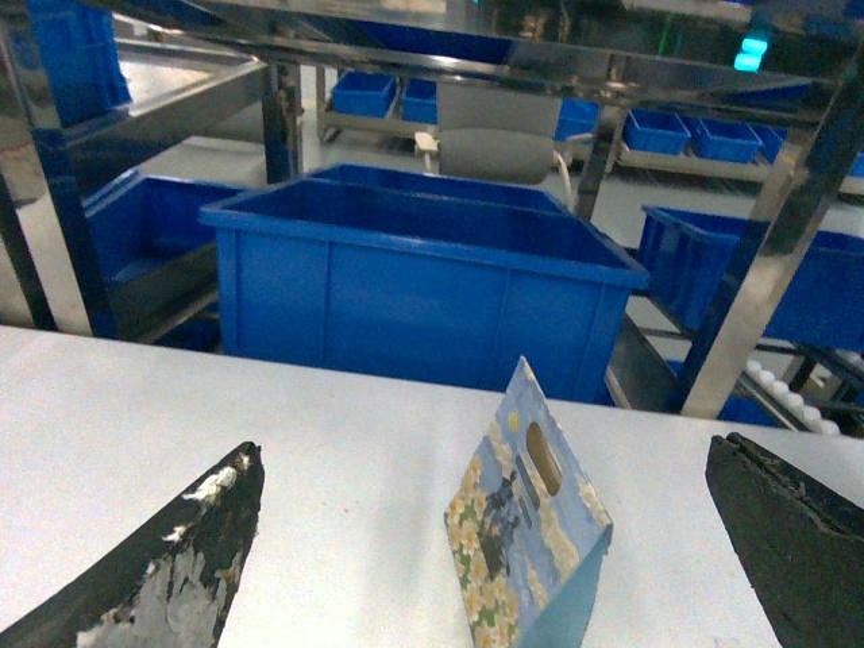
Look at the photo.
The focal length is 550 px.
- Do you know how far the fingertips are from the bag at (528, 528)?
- 22.2 cm
